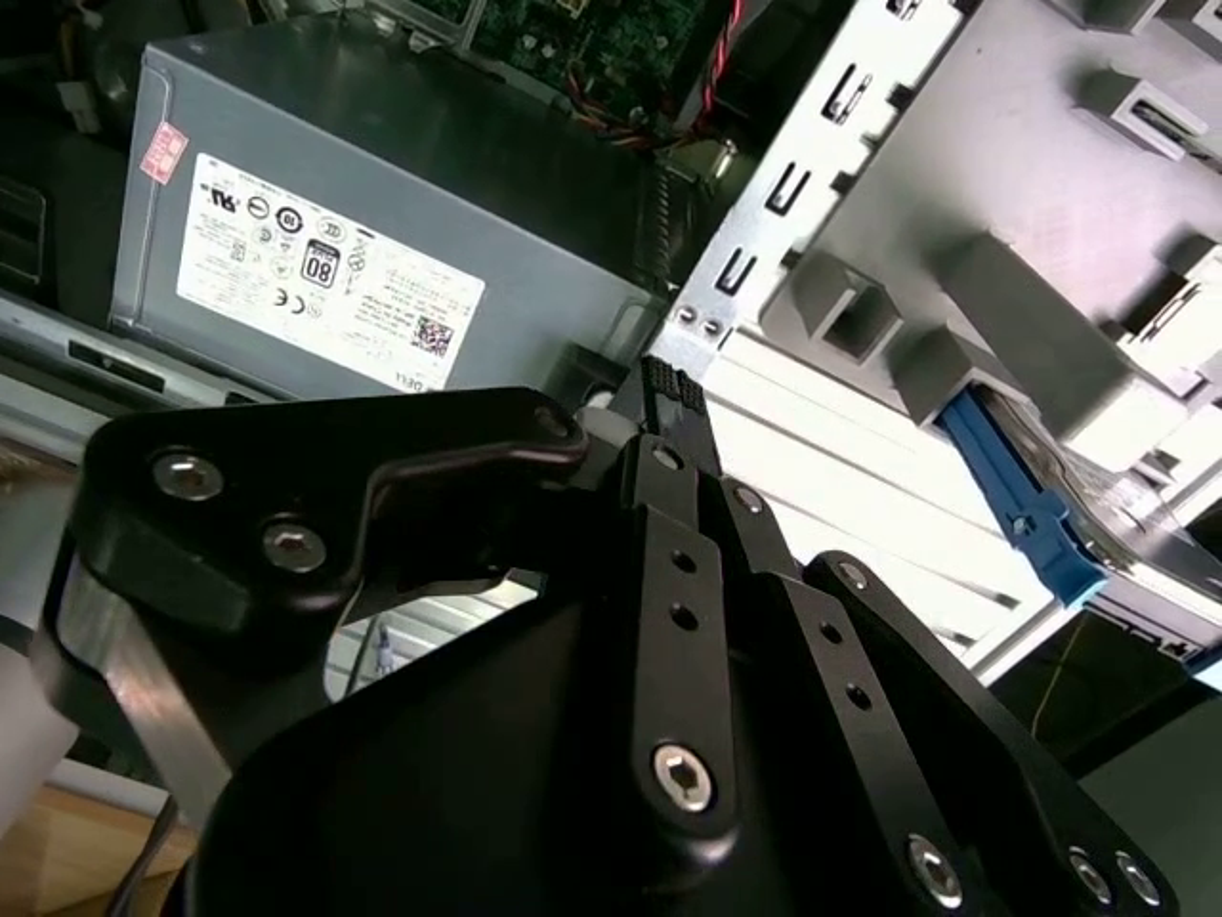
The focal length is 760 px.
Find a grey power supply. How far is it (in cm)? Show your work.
Position in the image: (384, 213)
Opposite edges: (125, 185), (655, 249)
Size in pixels = sqrt((655 - 125)^2 + (249 - 185)^2) = 534 px
Real size: about 14.3 cm
Distance = focal length * real size / size in pixels = 760 * 14.3 / 534 = 20.4 cm
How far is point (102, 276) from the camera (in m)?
0.244
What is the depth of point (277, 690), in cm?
7.1
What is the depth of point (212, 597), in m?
0.067
